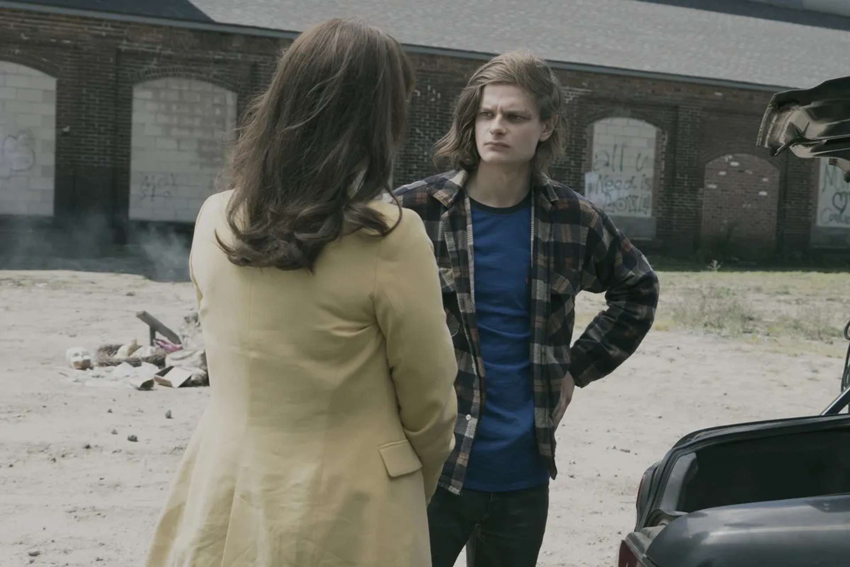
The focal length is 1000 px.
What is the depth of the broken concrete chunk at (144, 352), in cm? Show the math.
Edges: (132, 353), (154, 353)
Actual size ≈ 20.8 cm
Apparent size = 154 - 132 = 22 px
Depth = focal length · actual size / apparent size = 1000 · 20.8 / 22 = 945.5 cm
